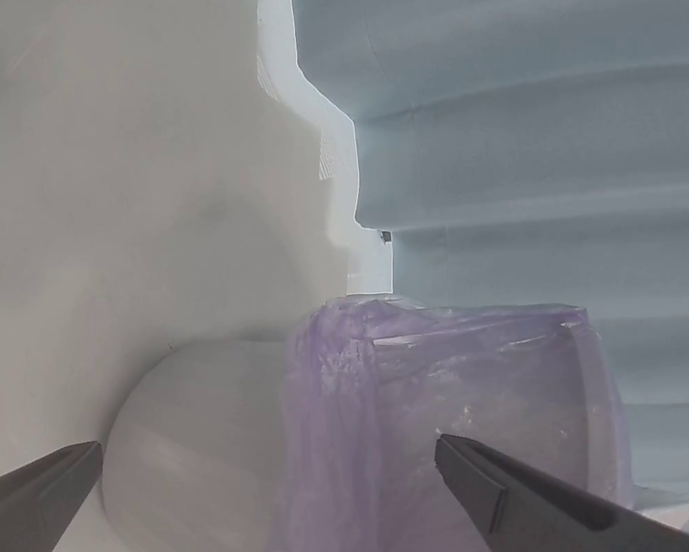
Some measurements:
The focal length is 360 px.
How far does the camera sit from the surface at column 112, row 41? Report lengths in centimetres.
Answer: ~18.1 cm
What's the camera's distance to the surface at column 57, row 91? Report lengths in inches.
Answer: ~5.9 in
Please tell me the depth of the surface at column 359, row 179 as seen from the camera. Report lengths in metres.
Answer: ~0.455 m
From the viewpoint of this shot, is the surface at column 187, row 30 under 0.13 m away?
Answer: nope
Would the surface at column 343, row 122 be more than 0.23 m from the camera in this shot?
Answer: yep
